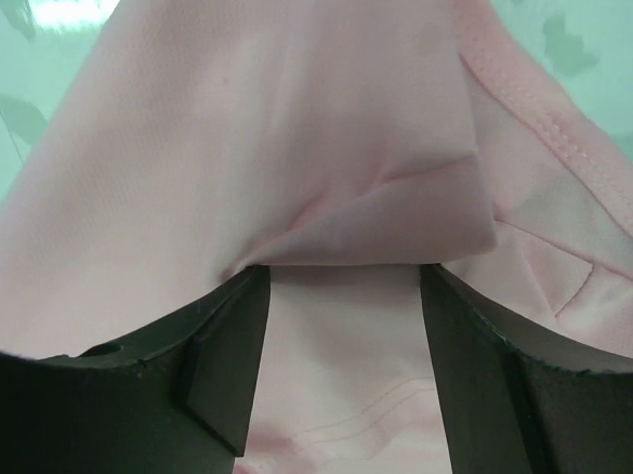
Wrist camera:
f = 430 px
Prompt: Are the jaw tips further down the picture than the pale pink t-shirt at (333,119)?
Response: Yes.

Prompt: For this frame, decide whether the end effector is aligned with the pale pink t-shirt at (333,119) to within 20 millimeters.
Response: No.

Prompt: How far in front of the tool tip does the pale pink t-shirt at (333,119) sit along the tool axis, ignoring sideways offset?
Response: 2.3 centimeters.

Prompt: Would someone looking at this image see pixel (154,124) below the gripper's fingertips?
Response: No.

